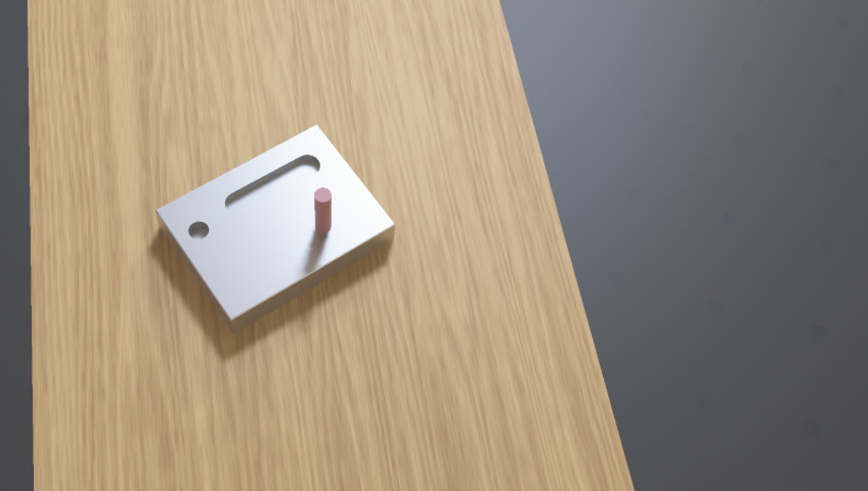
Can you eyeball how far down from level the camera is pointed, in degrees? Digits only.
62

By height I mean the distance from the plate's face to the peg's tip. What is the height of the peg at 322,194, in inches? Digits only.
1

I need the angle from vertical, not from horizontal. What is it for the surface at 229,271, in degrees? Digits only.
90

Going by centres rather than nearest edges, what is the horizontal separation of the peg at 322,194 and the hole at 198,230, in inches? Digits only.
2

